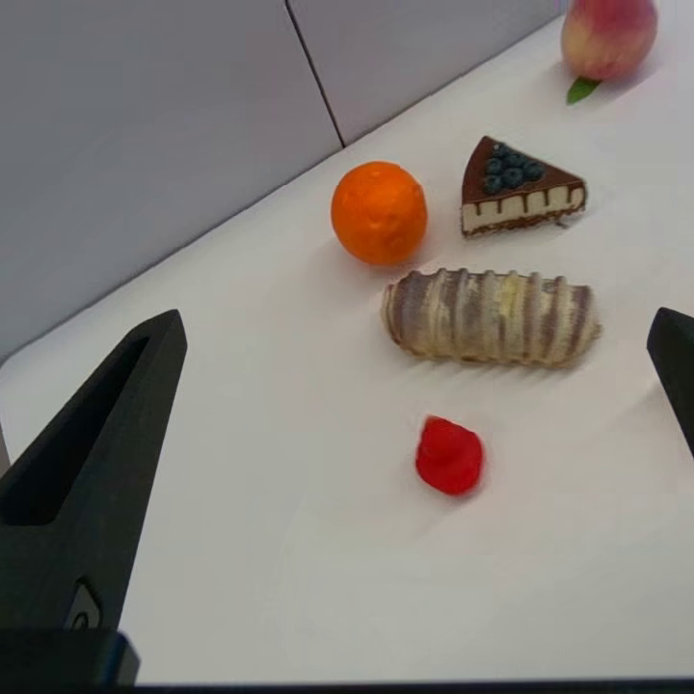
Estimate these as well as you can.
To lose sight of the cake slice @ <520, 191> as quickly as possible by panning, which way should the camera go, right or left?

left

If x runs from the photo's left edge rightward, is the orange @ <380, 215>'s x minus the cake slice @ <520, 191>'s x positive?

no

